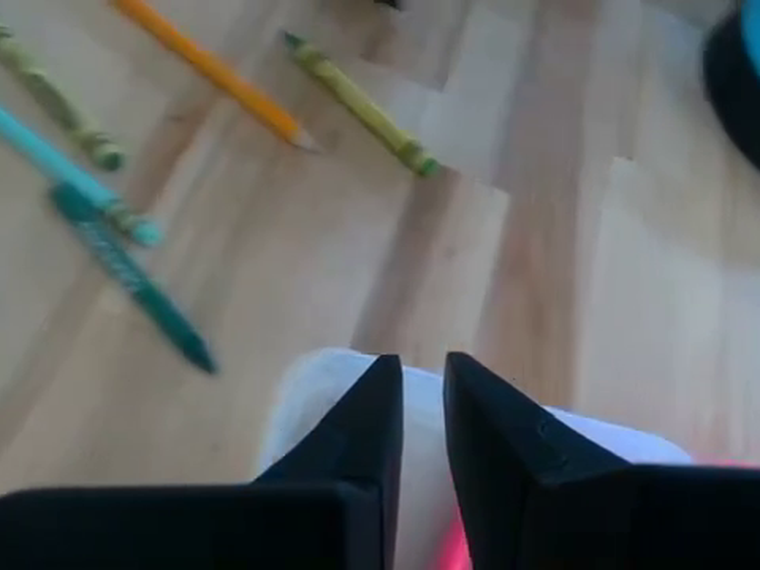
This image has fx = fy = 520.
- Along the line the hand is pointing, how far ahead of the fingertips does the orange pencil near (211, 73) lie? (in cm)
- Approx. 13.7 cm.
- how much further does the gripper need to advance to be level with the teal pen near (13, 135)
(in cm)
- Approx. 9.8 cm.
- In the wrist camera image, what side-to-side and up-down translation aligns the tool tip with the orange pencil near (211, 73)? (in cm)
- Left by 7.6 cm, up by 6.4 cm.
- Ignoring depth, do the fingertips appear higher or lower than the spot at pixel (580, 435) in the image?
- Higher.
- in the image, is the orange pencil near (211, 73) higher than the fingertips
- Yes.
